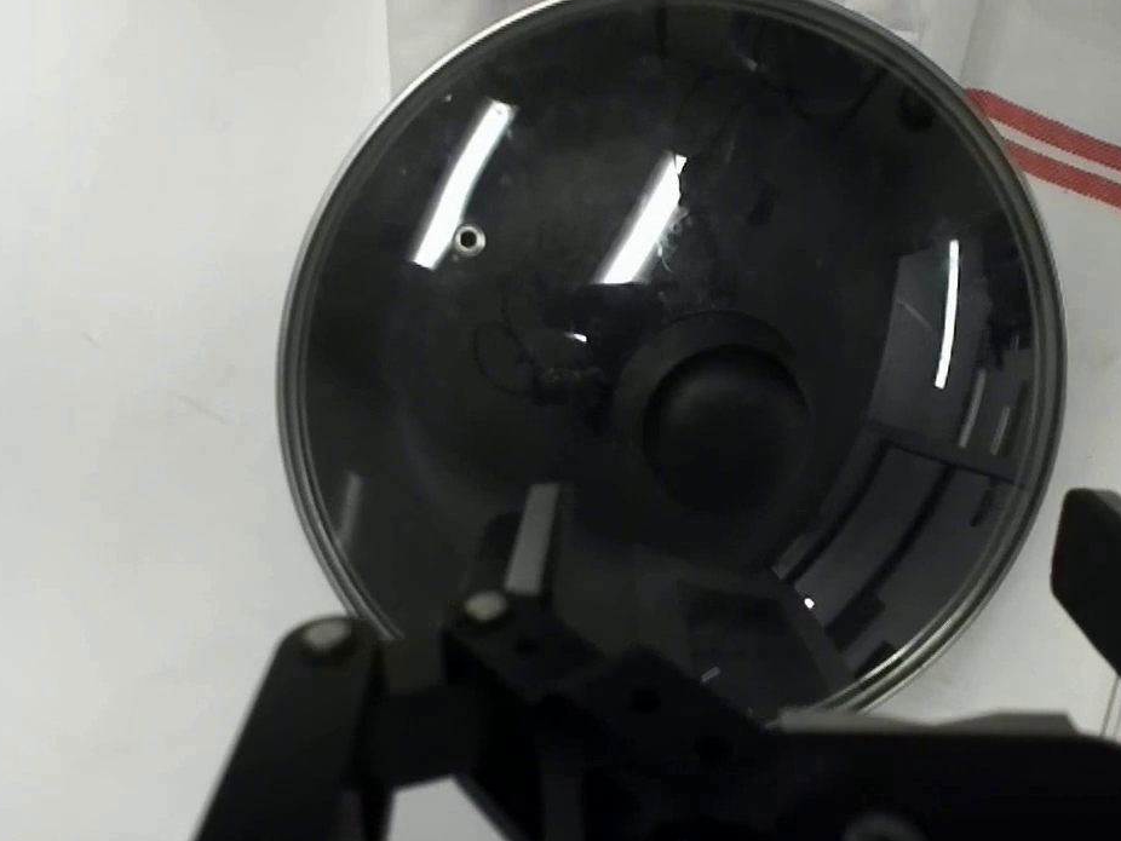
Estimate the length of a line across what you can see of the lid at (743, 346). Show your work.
Actual size ≈ 24.2 cm
Opposite edges: (305, 247), (1058, 418)
Size in pixels = √((1058 - 305)² + (418 - 247)²) = 772 px
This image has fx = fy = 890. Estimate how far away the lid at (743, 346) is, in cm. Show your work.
Depth = focal length · actual size / size in pixels = 890 · 24.2 / 772 = 27.9 cm
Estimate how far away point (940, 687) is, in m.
0.440
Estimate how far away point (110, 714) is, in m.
0.387
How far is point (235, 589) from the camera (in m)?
0.384
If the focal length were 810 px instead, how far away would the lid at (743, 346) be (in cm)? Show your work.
Depth = focal length · actual size / size in pixels = 810 · 24.2 / 772 = 25.4 cm
